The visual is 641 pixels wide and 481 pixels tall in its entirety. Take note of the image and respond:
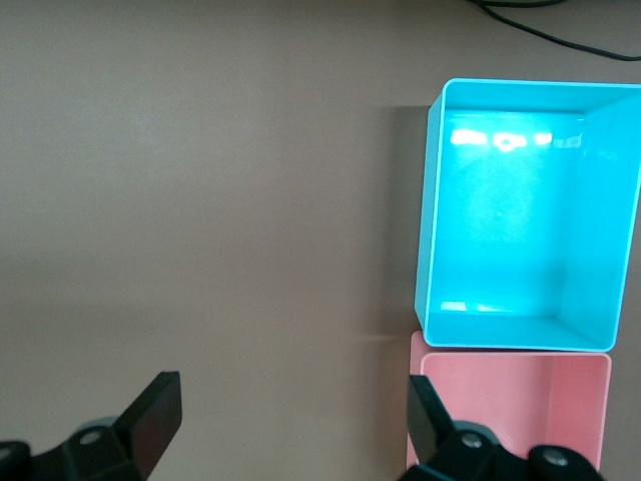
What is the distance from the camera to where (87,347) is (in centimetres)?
59.2

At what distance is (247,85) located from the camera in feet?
1.746

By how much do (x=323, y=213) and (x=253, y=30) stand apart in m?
0.266

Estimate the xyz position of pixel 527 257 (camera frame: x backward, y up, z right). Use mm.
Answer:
(-563, -22, 298)

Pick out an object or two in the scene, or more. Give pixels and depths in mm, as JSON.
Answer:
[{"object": "blue bin", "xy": [430, 221], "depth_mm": 479}]

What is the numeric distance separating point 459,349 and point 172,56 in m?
0.548

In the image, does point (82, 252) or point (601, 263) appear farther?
point (82, 252)

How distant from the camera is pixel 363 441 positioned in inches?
23.94

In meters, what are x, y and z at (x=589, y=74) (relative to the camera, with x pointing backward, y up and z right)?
(-0.524, 0.229, 0.364)

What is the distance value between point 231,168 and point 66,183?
0.243m

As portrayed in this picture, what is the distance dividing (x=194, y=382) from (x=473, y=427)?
0.435m

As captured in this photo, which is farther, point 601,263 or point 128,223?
point 128,223

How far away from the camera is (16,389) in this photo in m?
0.603

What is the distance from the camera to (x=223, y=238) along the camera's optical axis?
564 millimetres

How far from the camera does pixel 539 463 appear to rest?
94 mm

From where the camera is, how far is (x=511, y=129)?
53.7 cm

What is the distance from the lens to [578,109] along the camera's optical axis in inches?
20.45
